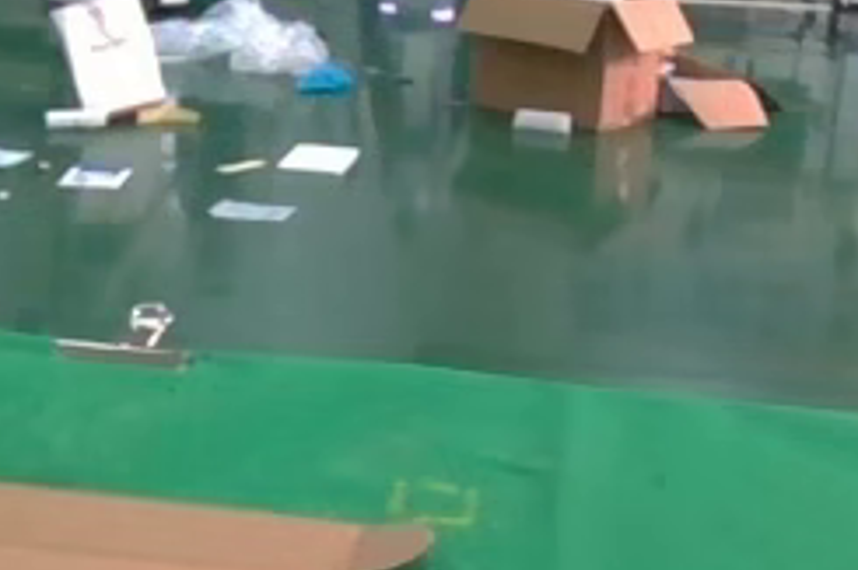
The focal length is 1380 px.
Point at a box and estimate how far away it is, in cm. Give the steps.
Position in the image: (572, 57)
Opposite edges: (474, 50), (659, 65)
Apparent size = sqrt((659 - 474)^2 + (65 - 50)^2) = 186 px
Real size: about 55.3 cm
Depth = focal length * real size / apparent size = 1380 * 55.3 / 186 = 410.3 cm
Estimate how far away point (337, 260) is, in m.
3.095
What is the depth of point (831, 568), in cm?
59.6
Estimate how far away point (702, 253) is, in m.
3.317
